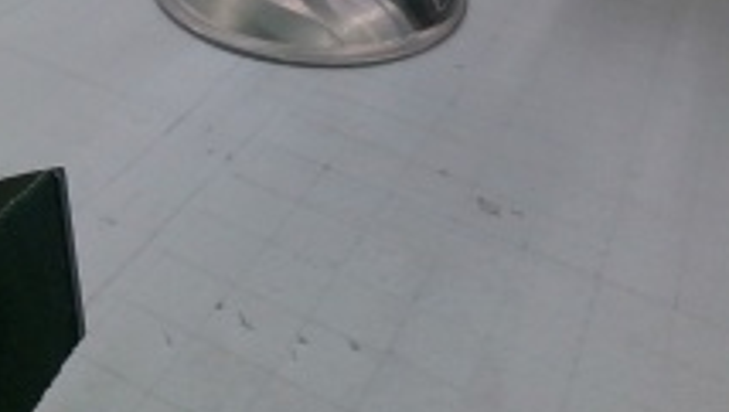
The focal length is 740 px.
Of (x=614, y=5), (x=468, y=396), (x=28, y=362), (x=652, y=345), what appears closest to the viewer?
(x=28, y=362)

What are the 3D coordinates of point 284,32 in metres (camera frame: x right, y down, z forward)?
(-0.034, -0.073, 0.307)

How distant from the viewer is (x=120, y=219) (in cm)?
22.8

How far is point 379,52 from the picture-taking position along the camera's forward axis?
1.009ft

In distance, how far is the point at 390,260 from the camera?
23.0 cm

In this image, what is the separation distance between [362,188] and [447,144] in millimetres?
43

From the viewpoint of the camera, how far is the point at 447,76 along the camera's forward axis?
1.011ft

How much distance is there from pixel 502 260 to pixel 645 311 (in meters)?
0.045

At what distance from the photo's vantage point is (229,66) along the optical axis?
0.294m

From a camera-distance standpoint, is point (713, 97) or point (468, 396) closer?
point (468, 396)

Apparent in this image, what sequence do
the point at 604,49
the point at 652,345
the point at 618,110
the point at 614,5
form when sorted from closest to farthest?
the point at 652,345, the point at 618,110, the point at 604,49, the point at 614,5

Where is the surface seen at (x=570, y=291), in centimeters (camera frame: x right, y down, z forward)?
(6.3, 2.6, 23.0)

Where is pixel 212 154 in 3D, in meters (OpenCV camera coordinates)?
(-0.052, -0.018, 0.255)

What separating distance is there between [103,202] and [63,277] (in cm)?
14.4

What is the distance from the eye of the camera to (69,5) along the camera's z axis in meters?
0.312

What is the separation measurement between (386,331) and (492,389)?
32 mm

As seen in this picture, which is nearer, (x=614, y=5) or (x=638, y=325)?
(x=638, y=325)

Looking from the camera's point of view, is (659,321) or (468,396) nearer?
(468,396)

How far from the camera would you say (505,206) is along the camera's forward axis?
0.254m

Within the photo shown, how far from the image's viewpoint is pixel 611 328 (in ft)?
0.725

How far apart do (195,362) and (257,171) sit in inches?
3.03

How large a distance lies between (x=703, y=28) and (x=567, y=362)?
0.782 feet

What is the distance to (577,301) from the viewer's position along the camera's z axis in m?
0.227
